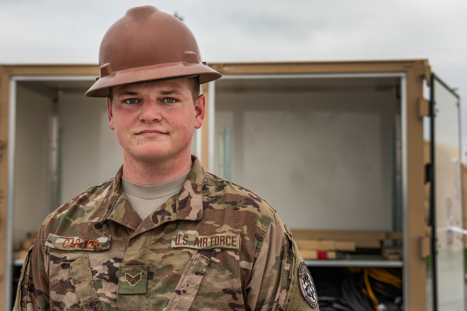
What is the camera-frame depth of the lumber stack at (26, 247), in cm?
309.8
